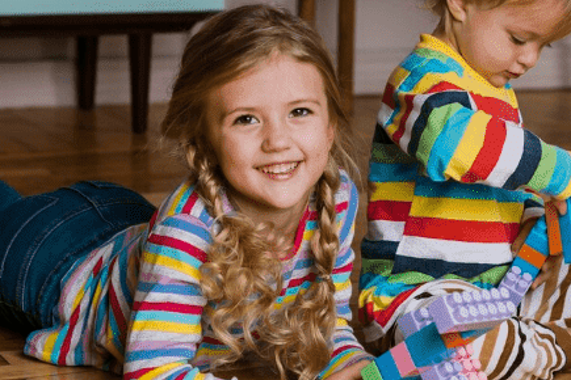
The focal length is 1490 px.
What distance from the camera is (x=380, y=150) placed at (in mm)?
1752

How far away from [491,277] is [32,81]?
2321 millimetres

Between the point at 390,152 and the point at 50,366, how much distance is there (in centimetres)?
47

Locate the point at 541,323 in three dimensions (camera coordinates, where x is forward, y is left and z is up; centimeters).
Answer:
(178, -31, -16)

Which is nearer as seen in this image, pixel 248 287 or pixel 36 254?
pixel 248 287

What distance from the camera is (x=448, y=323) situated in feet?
4.51

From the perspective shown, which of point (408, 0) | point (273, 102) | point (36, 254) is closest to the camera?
point (273, 102)

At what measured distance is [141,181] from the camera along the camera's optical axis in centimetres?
282

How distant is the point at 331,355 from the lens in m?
1.61

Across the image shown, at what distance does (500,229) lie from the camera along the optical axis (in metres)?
1.74

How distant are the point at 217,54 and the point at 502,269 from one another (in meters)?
0.47

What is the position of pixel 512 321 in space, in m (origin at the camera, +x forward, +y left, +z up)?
(1.67, -0.25, -0.15)

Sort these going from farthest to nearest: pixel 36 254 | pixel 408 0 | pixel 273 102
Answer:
pixel 408 0 → pixel 36 254 → pixel 273 102

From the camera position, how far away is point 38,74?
12.6ft

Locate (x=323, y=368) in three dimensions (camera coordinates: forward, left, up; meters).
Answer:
(1.61, -0.04, -0.19)

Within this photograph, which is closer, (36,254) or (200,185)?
(200,185)

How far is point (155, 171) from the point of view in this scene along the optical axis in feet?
9.65

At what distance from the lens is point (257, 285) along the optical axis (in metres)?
1.52

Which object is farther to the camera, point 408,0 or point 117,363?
point 408,0

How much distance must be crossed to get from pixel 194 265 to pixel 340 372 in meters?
0.18

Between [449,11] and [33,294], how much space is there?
1.96 ft

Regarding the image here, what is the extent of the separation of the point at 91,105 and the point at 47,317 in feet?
6.79

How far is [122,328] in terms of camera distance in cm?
164
